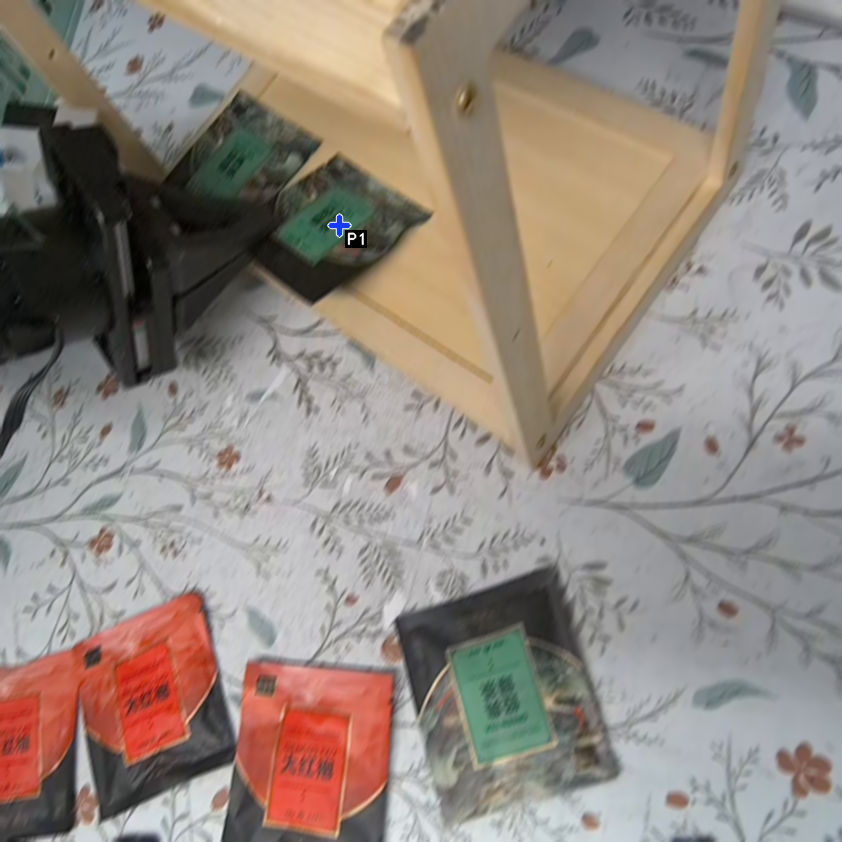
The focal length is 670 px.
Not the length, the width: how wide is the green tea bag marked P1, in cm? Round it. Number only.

8

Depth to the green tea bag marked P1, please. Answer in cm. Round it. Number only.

38

